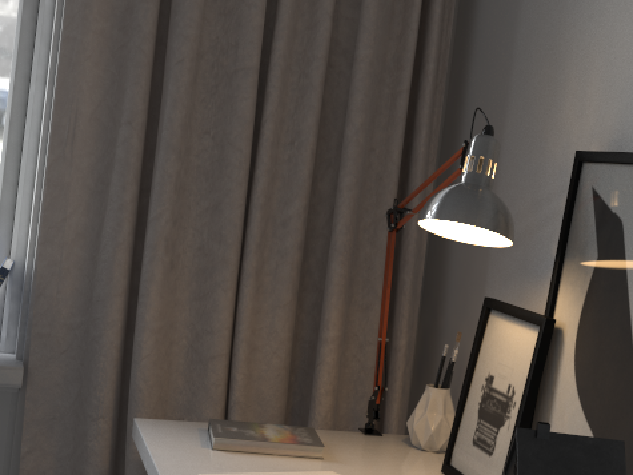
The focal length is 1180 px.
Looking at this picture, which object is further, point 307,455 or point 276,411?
point 276,411

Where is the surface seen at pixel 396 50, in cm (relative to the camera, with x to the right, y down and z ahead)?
(18, -42, 261)

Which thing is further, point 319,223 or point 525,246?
point 319,223

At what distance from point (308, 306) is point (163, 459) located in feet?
2.21

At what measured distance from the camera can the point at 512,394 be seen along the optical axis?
202 cm

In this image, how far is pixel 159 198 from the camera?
2436mm

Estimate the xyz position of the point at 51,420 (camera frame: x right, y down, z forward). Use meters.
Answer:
(-0.56, 0.39, 2.51)

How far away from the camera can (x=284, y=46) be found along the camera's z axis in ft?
8.24

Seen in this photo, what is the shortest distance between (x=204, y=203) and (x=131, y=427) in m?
0.49

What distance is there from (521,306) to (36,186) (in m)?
1.06

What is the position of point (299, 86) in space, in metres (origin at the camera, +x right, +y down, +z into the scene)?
(-0.04, -0.33, 2.56)

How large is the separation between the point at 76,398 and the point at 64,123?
0.58m

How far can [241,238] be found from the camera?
2.52 meters

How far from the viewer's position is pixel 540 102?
227 centimetres

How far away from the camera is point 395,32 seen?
2.61 metres

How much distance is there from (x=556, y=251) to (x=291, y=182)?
28.8 inches

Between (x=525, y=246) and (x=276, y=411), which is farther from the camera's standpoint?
(x=276, y=411)

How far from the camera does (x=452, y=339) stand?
258 cm

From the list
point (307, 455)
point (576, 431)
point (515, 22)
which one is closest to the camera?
point (576, 431)

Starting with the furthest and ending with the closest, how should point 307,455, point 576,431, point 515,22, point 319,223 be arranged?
point 319,223
point 515,22
point 307,455
point 576,431

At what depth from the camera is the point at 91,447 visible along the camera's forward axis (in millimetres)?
2472

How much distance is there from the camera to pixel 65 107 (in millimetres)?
2447

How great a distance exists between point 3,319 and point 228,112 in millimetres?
683
